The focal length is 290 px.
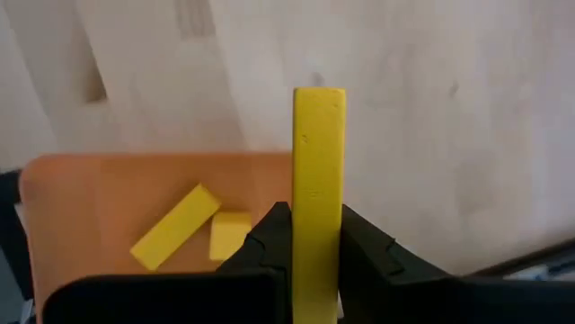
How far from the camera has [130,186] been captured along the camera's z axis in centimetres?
24.3

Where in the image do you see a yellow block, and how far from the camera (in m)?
[318, 171], 0.078 m

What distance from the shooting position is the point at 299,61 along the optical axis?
250 mm

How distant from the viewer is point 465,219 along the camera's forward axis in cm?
30.1

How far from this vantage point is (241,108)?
0.248 metres

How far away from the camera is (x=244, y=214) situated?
252 millimetres

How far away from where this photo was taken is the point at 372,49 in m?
0.259

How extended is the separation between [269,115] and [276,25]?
2.94 inches

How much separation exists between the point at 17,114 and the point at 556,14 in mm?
487

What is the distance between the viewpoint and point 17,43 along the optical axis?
0.215 meters

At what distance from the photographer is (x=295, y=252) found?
0.263 ft

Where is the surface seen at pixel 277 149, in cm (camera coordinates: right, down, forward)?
(-1.0, -1.2, 25.8)

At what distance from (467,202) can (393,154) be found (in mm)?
100

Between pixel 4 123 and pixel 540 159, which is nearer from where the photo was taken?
pixel 4 123

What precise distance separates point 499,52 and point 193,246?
1.117 ft

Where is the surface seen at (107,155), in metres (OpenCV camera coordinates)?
(-0.149, -0.007, 0.237)

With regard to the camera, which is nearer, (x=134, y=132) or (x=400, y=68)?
(x=134, y=132)
